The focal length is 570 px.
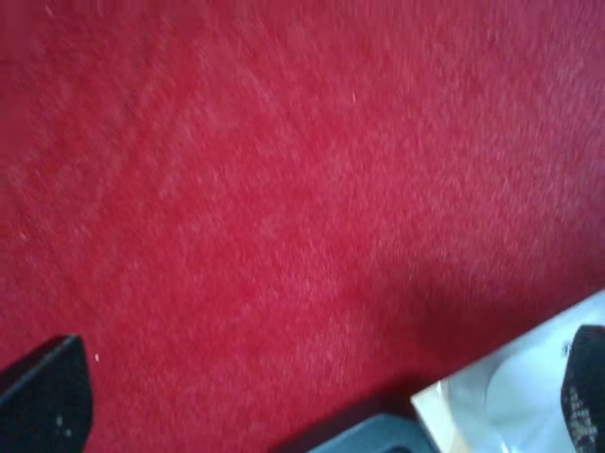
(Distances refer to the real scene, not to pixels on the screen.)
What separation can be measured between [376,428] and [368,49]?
0.584 feet

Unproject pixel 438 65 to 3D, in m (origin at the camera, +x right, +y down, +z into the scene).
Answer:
(0.067, -0.078, 0.285)

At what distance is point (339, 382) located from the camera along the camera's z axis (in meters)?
0.302

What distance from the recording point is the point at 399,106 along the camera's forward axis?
0.945ft

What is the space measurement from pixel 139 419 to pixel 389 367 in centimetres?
13.6

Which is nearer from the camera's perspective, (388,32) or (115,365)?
(388,32)

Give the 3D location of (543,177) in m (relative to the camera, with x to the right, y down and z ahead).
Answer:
(0.120, -0.023, 0.288)

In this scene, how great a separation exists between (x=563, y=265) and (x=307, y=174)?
137 mm

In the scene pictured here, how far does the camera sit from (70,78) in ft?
0.953

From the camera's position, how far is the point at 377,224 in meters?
0.294

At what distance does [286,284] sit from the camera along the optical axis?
29.9cm

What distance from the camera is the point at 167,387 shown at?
307mm

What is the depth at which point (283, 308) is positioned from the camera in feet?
0.987

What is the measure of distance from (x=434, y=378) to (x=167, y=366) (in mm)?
140

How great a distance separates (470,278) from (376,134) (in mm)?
88

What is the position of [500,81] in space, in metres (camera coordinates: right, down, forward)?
(0.098, -0.070, 0.285)

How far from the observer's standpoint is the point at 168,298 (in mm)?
303

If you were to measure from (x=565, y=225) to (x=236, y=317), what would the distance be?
0.569 ft

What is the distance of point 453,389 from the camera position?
0.300 meters
